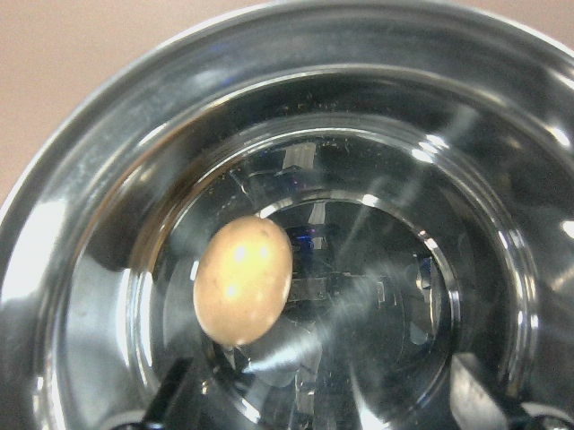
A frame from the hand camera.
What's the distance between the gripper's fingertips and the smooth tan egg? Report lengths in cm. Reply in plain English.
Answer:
Distance from the fingertips to the smooth tan egg: 4.6 centimeters.
